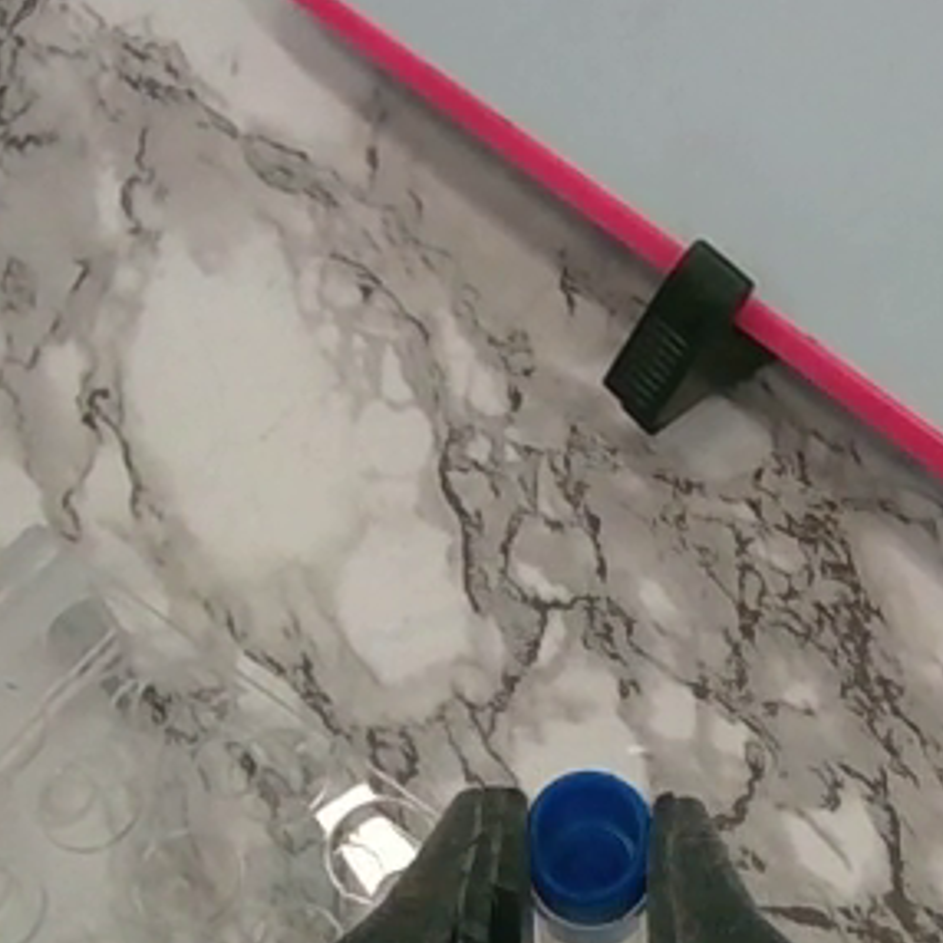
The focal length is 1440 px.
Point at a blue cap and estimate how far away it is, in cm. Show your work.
Position in the image: (591, 819)
Edges: (590, 769), (590, 924)
Apparent span = 924 - 769 = 155 px
Actual span ≈ 1.5 cm
Depth = focal length · actual span / apparent span = 1440 · 1.5 / 155 = 13.9 cm
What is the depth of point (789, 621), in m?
0.25
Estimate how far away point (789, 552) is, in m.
0.26
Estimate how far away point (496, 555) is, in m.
0.26
